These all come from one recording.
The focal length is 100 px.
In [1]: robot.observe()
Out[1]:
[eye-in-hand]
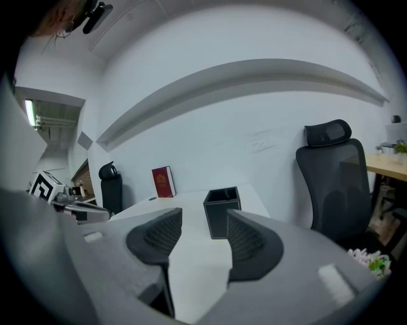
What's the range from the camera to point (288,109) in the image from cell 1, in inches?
Roughly 18.3 inches.
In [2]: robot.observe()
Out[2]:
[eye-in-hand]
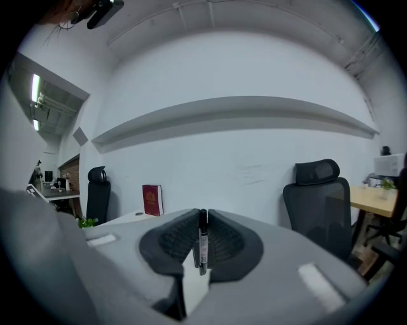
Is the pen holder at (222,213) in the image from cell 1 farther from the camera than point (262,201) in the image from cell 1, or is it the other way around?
Point (262,201) in the image from cell 1.
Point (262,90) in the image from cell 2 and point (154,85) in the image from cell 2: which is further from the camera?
Point (154,85) in the image from cell 2.
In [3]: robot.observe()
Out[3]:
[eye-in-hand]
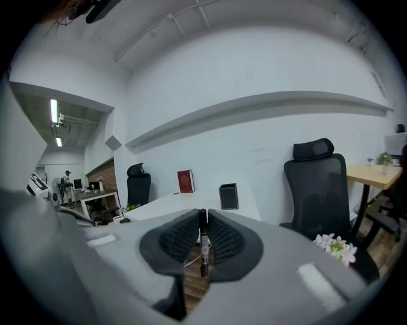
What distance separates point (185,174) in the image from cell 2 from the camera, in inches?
Roughly 25.5 inches.
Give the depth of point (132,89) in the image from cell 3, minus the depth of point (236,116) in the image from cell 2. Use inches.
21.2 inches.
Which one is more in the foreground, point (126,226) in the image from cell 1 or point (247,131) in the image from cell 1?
Point (126,226) in the image from cell 1.
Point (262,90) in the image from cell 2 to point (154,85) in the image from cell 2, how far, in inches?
Roughly 31.0 inches.
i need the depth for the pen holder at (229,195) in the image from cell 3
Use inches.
Roughly 17.4 inches.
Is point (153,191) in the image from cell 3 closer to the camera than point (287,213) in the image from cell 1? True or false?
False.
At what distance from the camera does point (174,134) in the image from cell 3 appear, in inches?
Roughly 40.6 inches.
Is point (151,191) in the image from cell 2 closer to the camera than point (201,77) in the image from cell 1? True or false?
False.
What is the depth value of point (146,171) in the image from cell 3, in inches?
Roughly 47.2 inches.
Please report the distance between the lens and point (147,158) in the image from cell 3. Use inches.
Roughly 46.5 inches.
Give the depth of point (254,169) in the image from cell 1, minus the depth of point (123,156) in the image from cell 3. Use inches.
-23.5 inches.
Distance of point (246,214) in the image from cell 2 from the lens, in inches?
Roughly 22.1 inches.
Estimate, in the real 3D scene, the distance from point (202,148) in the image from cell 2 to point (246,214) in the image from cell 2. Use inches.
Roughly 21.1 inches.
